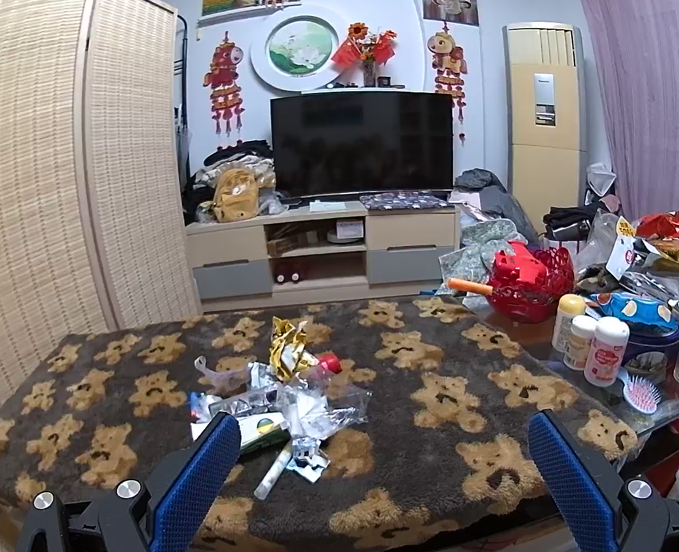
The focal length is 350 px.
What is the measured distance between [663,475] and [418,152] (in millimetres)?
1997

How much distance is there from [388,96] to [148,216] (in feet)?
5.009

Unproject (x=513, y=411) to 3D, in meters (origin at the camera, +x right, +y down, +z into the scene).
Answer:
(0.232, 0.179, 0.407)

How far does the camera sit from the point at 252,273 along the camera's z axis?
182.6 centimetres

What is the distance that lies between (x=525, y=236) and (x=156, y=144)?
1874mm

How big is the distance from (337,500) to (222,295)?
166.3 centimetres

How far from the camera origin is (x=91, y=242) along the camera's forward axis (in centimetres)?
82.3

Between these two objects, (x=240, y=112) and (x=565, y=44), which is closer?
(x=565, y=44)

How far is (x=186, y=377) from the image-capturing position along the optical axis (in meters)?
0.558

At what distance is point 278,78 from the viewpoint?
1990 millimetres

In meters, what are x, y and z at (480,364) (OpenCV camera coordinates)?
(0.226, 0.140, 0.524)

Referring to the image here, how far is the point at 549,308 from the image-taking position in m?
0.604

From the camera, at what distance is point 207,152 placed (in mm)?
2129

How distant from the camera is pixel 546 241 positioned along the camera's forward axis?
168.2 centimetres

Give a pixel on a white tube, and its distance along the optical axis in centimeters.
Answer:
(273, 471), 35.0 centimeters

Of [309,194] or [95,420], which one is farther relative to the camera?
[309,194]

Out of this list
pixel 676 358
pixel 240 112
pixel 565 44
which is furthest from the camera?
pixel 240 112

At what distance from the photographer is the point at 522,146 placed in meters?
1.802
